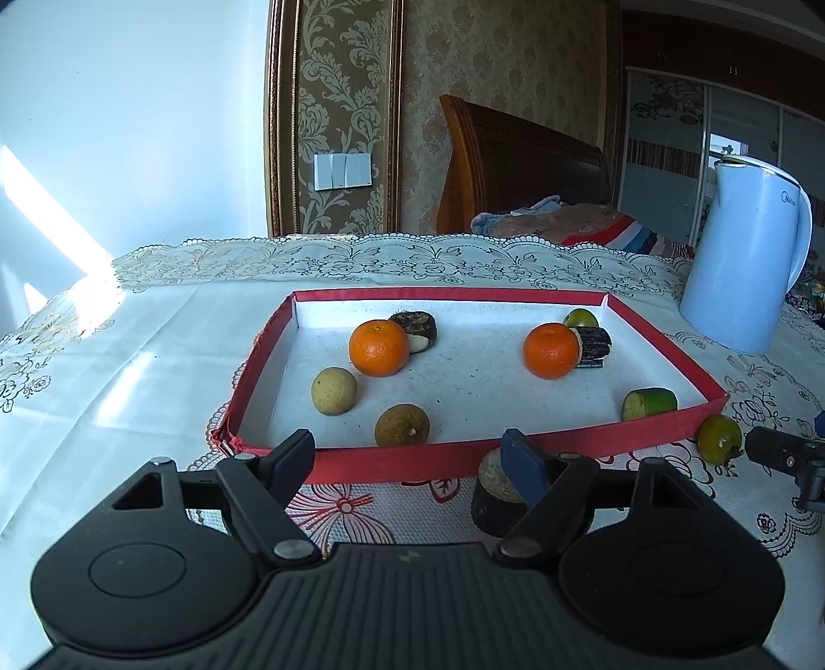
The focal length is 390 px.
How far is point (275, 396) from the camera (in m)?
0.247
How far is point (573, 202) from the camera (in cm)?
181.1
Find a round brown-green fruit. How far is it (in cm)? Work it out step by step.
Pixel: (333, 387)
Endpoints: (334, 367), (334, 415)
Size in the image = 415 - 367 = 48 px
Real size ≈ 3.0 cm
Distance = focal length · real size / size in the image = 390 · 3.0 / 48 = 24.4 cm
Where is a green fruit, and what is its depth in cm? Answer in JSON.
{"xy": [720, 433], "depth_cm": 18.6}
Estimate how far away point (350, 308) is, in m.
0.337
